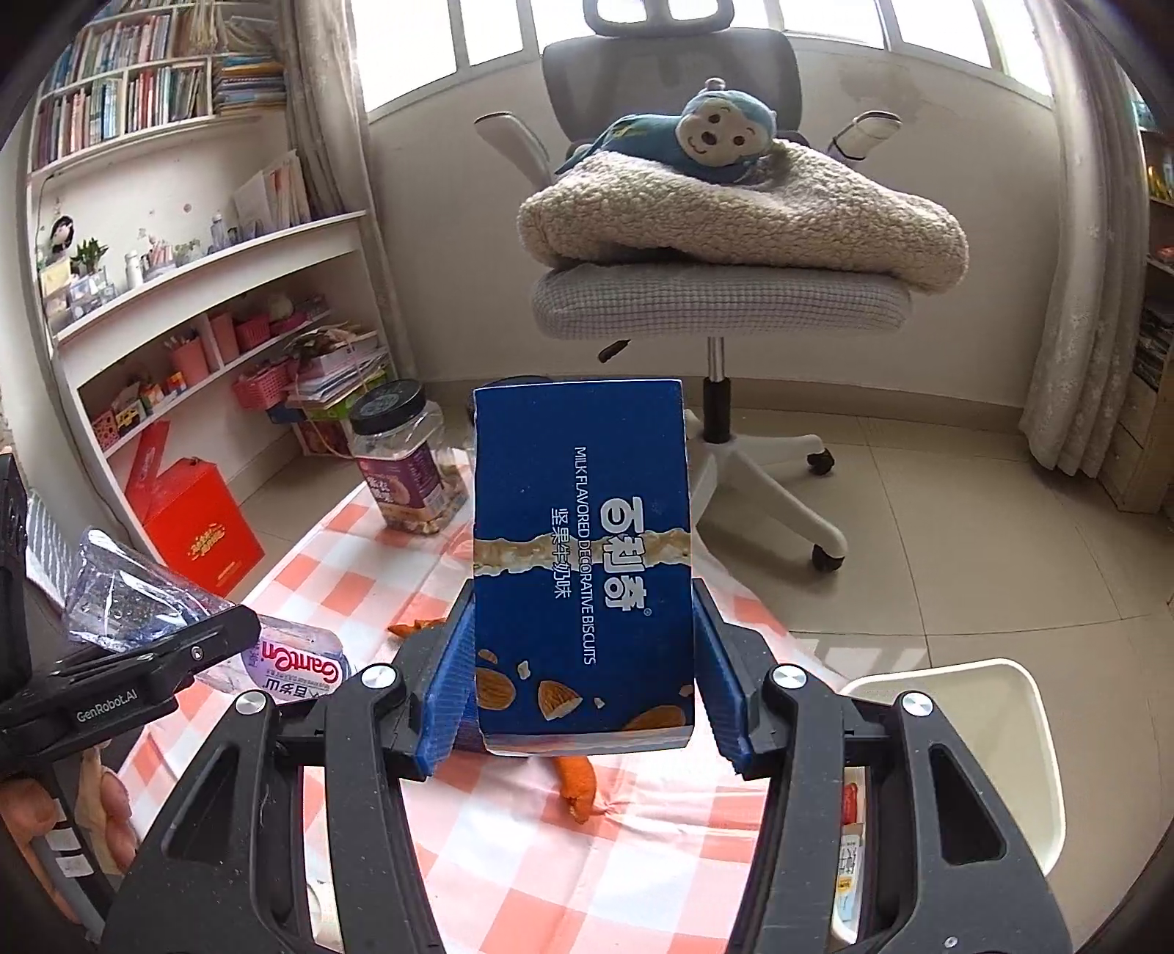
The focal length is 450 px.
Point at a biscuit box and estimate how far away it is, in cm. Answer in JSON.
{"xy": [580, 525], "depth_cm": 10.8}
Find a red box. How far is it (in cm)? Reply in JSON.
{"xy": [202, 534], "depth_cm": 77.4}
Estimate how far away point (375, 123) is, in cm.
99.0
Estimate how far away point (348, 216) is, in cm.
101.2
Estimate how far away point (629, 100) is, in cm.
67.5
